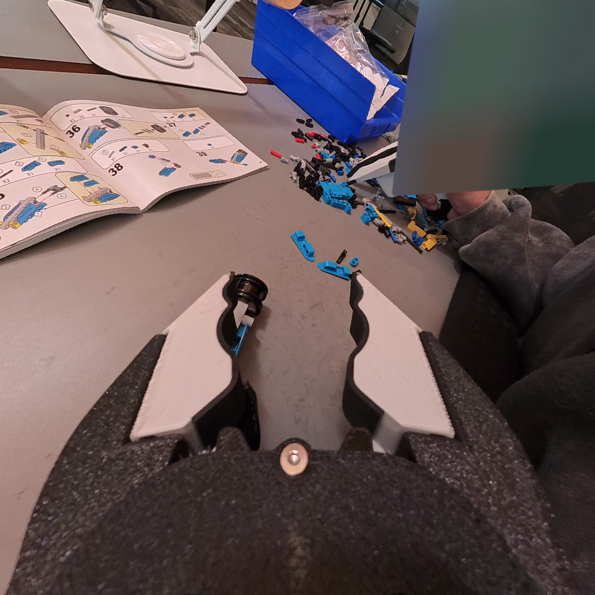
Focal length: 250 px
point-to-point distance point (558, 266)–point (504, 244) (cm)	6.0
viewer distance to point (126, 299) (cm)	17.6
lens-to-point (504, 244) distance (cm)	32.7
